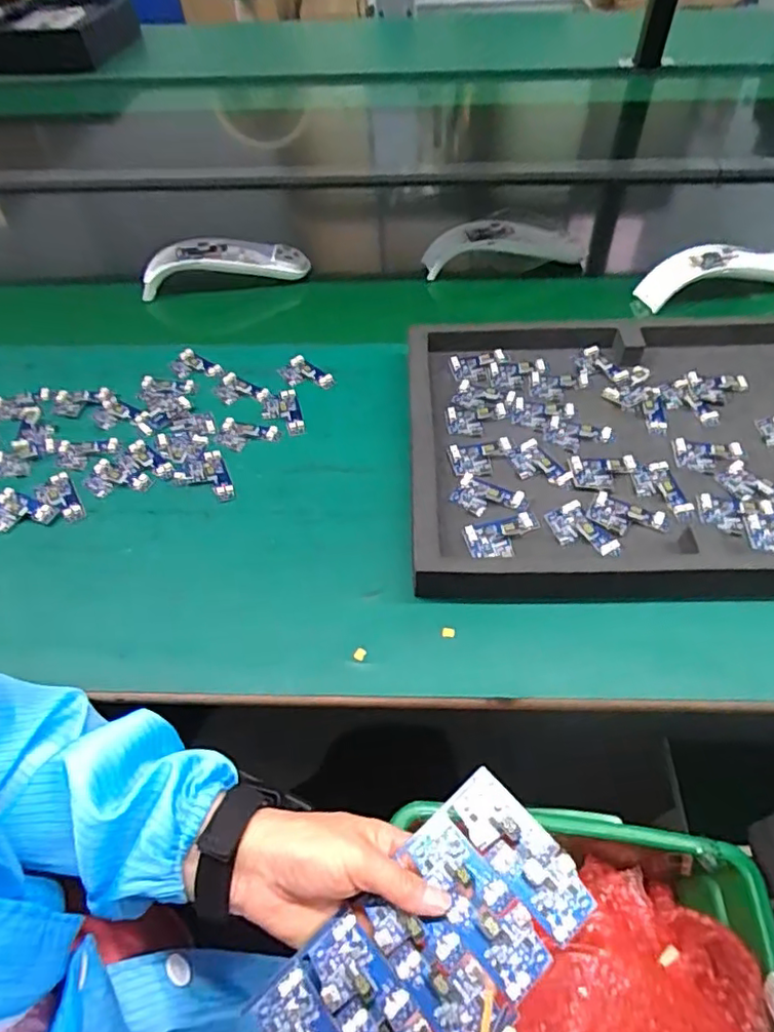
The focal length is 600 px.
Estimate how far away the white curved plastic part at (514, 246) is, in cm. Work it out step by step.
Opposite edges: (421, 259), (581, 248)
True size ≈ 19.2 cm
Apparent size = √((581 - 421)² + (259 - 248)²) = 160 px
Distance = focal length × true size / apparent size = 600 × 19.2 / 160 = 72.0 cm
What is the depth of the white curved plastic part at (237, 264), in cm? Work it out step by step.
Opposite edges: (142, 281), (308, 257)
True size ≈ 19.8 cm
Apparent size = √((308 - 142)² + (281 - 257)²) = 168 px
Distance = focal length × true size / apparent size = 600 × 19.8 / 168 = 70.7 cm
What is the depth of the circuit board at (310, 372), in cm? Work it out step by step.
Opposite edges: (289, 360), (330, 388)
True size ≈ 5.0 cm
Apparent size = √((330 - 289)² + (388 - 360)²) = 50 px
Distance = focal length × true size / apparent size = 600 × 5.0 / 50 = 60.0 cm
